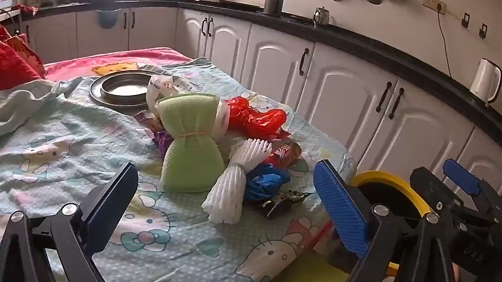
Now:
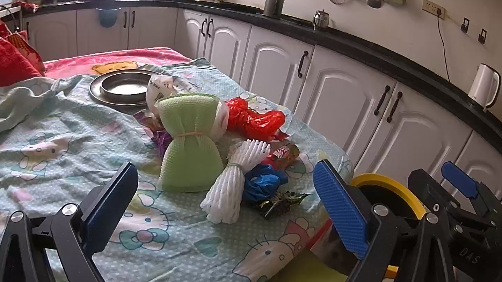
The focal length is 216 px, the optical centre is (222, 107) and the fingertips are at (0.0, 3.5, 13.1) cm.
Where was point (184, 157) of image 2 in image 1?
[185, 158]
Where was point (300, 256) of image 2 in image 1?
[303, 256]
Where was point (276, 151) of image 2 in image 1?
[278, 150]
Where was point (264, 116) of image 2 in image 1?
[265, 115]
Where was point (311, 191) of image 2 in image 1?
[313, 190]
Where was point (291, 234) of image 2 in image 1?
[293, 233]
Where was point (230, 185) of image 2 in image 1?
[232, 185]
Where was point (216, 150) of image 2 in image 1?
[217, 150]
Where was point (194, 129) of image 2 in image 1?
[194, 129]
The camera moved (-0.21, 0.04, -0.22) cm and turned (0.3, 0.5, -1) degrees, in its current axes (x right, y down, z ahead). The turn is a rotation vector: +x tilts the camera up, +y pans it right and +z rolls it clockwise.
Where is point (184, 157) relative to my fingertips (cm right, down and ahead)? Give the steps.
Match in image 1: (185, 158)
Lens distortion: small
With the camera's turn undone = (185, 158) rotated by (-0.3, -0.5, 1) degrees = (182, 159)
Disparity in x = 182 − 184 = -2 px, too small to triangulate
Estimated depth ≈ 26.1 cm
Right of the camera ≈ -4.8 cm
Down from the camera ≈ 6.4 cm
From the fingertips = (right, down, depth) − fingertips = (-4.8, 6.4, 26.1) − (0.0, 3.5, 13.1) = (-4.8, 2.9, 13.0) cm
Between the fingers? no
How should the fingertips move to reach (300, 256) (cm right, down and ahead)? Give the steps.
Match in image 1: (303, 256)
Lens distortion: too large to triangulate
Estimated depth ≈ 22.6 cm
Right of the camera ≈ 10.5 cm
Down from the camera ≈ 20.3 cm
From the fingertips = (right, down, depth) − fingertips = (10.5, 20.3, 22.6) − (0.0, 3.5, 13.1) = (10.5, 16.8, 9.5) cm
Between the fingers? no
